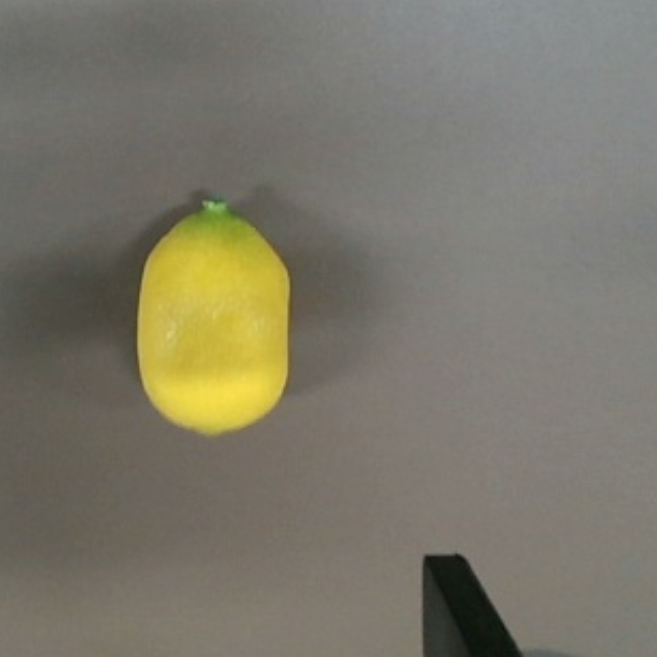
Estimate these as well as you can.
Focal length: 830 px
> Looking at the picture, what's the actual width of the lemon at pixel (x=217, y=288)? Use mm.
55
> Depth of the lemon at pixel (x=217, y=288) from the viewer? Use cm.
29.8
